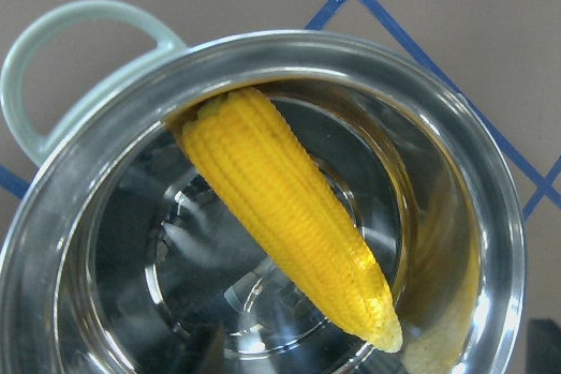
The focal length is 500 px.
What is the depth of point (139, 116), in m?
0.191
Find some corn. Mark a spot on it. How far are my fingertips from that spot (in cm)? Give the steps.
Where the fingertips would meet: pixel (370, 333), depth ≈ 16.0 cm
Corn: pixel (239, 143), depth ≈ 24.2 cm
Ahead = object depth − fingertip depth = 24.2 − 16.0 = 8.2 cm
Right of the fingertips ≈ -5.8 cm
Down from the fingertips ≈ -6.3 cm
Distance = √(ahead² + right² + down²) = √(8.2² + (-5.8)² + (-6.3)²) = 11.9 cm
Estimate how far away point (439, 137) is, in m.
0.250
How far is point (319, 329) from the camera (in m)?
0.323
